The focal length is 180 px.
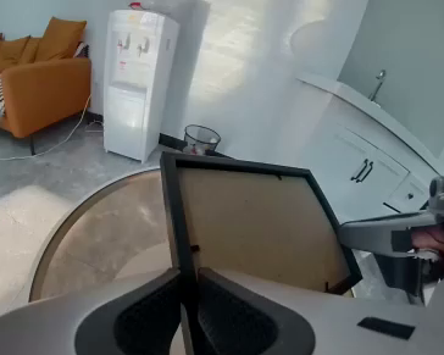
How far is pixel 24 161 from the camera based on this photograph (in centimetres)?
72.0

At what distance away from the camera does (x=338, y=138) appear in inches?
29.56

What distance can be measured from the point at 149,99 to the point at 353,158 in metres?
1.038

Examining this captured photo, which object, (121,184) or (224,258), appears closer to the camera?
(224,258)

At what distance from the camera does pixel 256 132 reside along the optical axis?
1.259 meters

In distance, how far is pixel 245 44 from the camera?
0.959 metres

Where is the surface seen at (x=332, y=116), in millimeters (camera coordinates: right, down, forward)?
(454, -244, 702)

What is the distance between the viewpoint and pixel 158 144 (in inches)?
52.17

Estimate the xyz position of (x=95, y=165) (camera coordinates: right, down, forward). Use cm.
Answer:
(-75.2, -7.8, 94.0)

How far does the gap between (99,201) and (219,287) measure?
32.7 centimetres

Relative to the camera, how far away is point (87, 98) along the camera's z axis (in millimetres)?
1115

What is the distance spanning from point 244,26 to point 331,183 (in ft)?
3.184

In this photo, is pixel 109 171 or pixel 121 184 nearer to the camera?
pixel 121 184

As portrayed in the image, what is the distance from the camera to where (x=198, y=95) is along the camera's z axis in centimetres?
114.2

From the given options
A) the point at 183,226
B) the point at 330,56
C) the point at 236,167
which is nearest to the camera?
the point at 183,226

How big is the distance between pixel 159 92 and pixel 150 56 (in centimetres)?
22.2

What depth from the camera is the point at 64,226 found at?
232 millimetres

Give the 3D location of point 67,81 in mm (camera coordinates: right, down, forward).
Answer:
(-977, -653, 861)

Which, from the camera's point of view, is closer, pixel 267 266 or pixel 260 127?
pixel 267 266

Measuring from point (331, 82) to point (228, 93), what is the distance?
0.627 metres

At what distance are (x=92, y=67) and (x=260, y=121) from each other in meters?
1.282

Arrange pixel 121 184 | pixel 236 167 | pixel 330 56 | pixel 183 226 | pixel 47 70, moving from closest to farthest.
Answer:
pixel 183 226 → pixel 236 167 → pixel 121 184 → pixel 47 70 → pixel 330 56

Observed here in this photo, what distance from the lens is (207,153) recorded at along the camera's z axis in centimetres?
115.2
